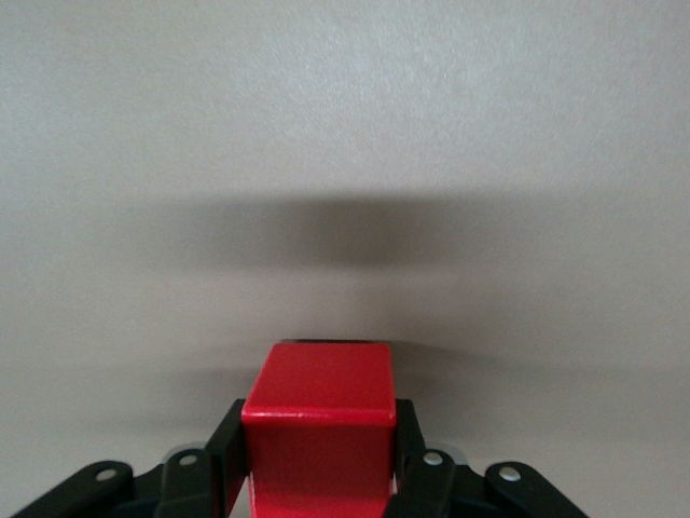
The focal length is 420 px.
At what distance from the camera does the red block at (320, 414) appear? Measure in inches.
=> 5
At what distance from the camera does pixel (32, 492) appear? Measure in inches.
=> 8
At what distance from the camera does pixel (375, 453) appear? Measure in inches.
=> 5
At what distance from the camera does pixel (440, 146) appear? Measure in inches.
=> 6
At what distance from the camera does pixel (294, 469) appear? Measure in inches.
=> 5
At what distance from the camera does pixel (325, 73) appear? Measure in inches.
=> 6
